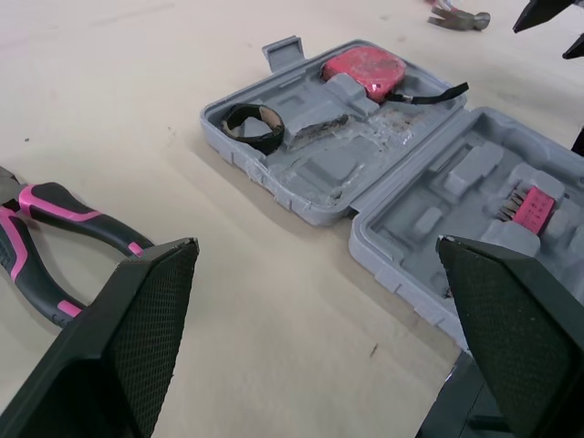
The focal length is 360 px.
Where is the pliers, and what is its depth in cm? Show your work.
Position in the image: (454, 18)
Endpoints: (439, 16), (488, 23)
Span in pixels = sqrt((488 - 439)^2 + (23 - 16)^2) = 49 px
True span: about 6.3 cm
Distance = focal length * true span / span in pixels = 360 * 6.3 / 49 = 46.3 cm
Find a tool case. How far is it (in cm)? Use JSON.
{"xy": [424, 172], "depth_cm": 24.1}
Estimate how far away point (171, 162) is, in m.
0.25
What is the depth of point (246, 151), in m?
0.23
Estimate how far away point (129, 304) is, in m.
0.07
